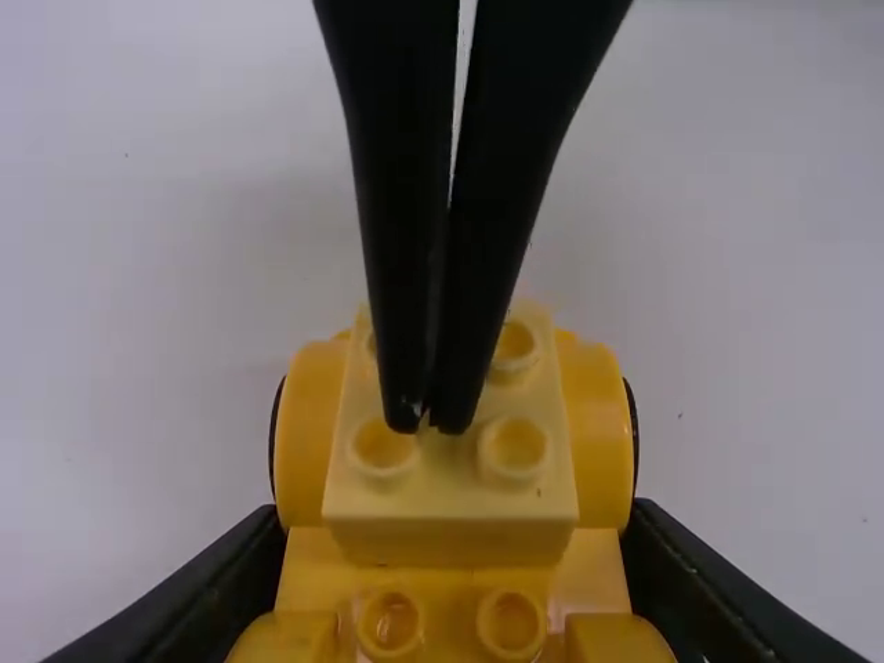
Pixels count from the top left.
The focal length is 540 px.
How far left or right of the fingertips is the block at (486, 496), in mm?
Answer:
4 millimetres right
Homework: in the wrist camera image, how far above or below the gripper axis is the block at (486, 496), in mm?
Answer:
26 millimetres up
